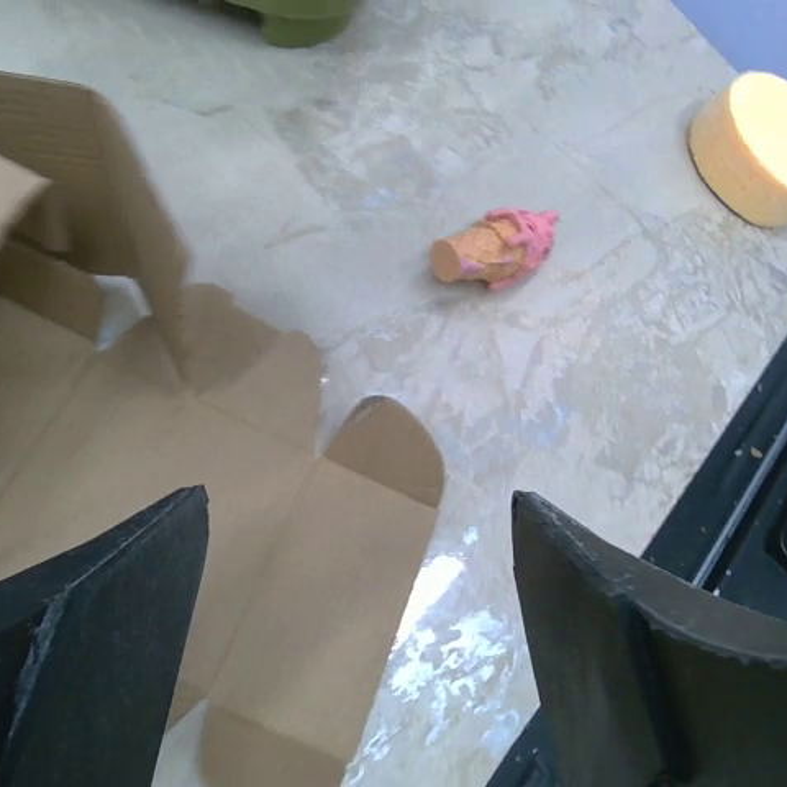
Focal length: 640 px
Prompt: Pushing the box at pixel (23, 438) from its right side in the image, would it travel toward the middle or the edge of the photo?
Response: the edge

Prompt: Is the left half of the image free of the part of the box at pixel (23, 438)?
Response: no

